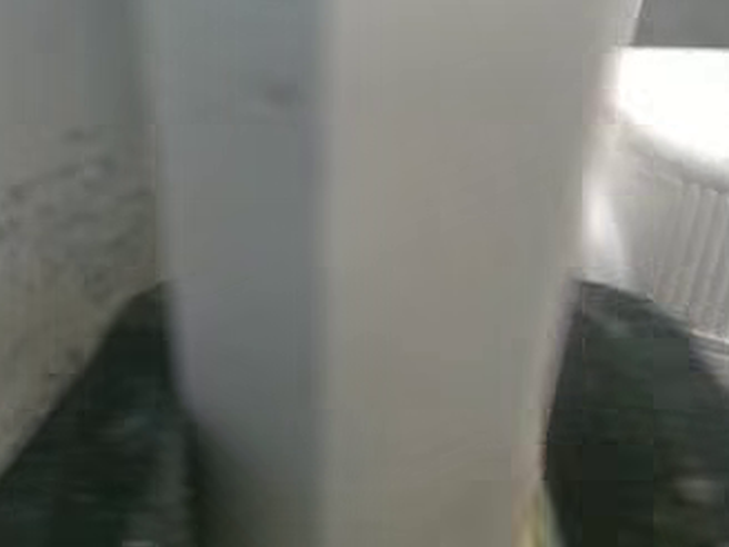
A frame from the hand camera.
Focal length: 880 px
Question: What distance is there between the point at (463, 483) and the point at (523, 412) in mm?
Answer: 8

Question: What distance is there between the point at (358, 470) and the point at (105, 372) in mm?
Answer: 22

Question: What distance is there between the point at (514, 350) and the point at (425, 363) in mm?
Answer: 7

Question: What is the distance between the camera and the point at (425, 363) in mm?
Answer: 64

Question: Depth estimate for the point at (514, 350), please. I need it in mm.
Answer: 67

